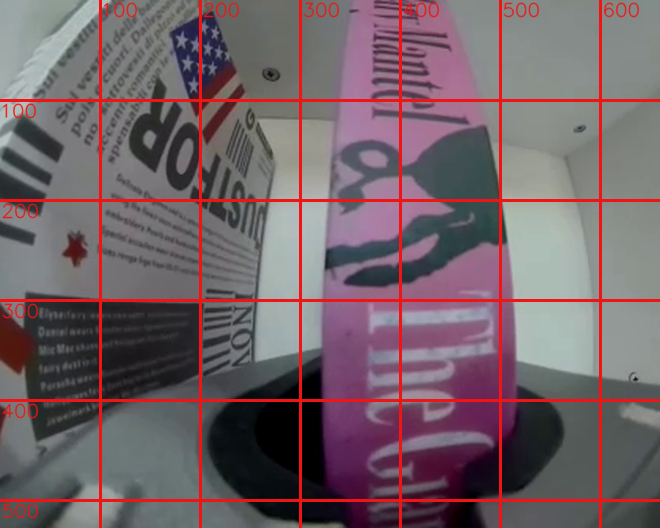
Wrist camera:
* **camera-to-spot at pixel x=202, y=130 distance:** 0.098 meters
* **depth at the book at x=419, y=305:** 0.055 meters
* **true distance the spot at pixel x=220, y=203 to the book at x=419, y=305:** 0.118 meters
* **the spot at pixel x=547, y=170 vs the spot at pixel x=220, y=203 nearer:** the spot at pixel x=220, y=203
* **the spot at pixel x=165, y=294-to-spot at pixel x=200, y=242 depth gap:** 0.022 meters
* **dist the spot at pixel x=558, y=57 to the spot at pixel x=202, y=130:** 0.242 meters
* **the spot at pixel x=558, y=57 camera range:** 0.083 meters
